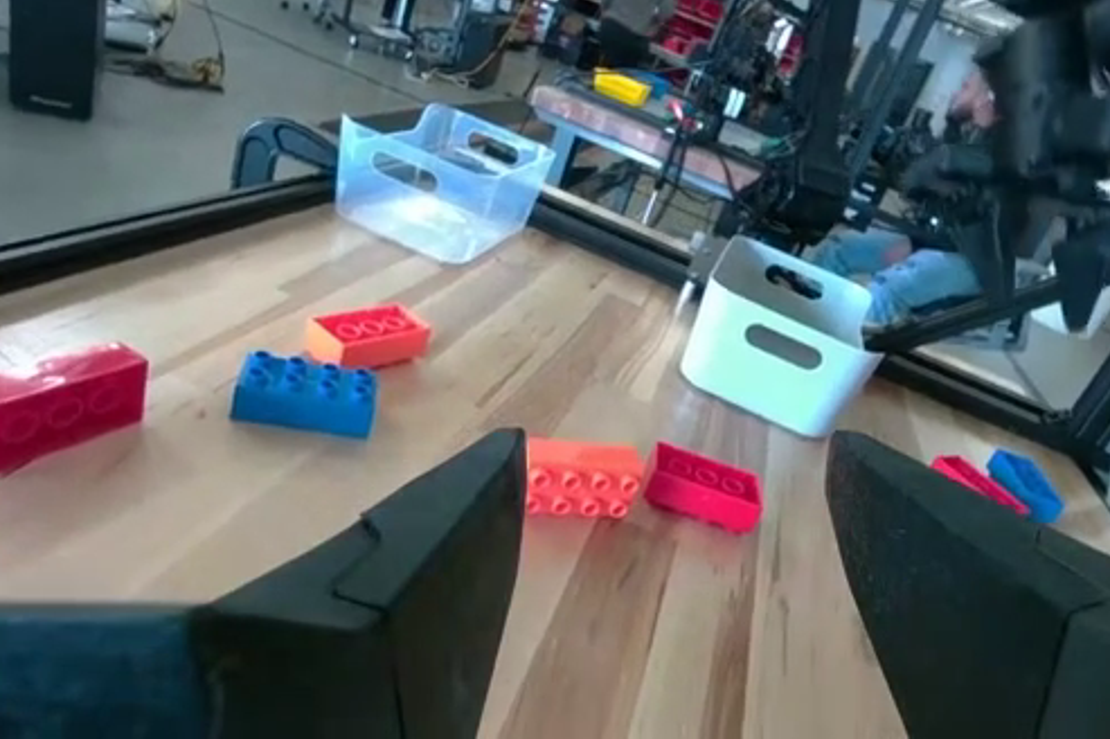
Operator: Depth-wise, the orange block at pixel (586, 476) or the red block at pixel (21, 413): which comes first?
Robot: red block
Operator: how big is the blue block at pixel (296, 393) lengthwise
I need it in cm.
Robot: 6.3
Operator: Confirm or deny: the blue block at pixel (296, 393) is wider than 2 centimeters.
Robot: Yes
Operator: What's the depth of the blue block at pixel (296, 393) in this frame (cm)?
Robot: 34.6
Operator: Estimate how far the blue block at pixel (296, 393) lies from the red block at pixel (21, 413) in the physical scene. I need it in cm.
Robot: 10.3
